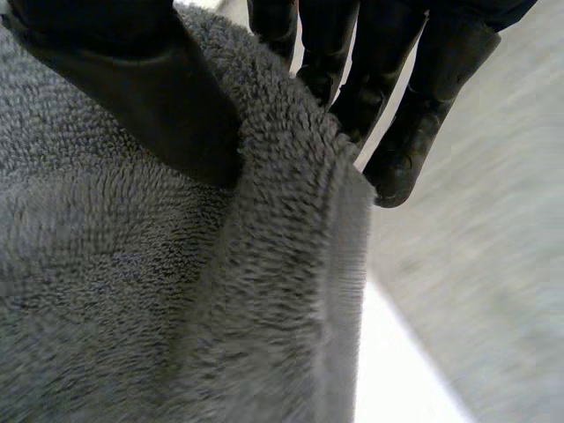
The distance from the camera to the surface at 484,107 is 54.3 cm.
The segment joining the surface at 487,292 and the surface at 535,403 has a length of 16.2 cm.
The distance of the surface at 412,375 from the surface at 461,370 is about 9.3 cm.
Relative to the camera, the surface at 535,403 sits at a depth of 49.7 cm.
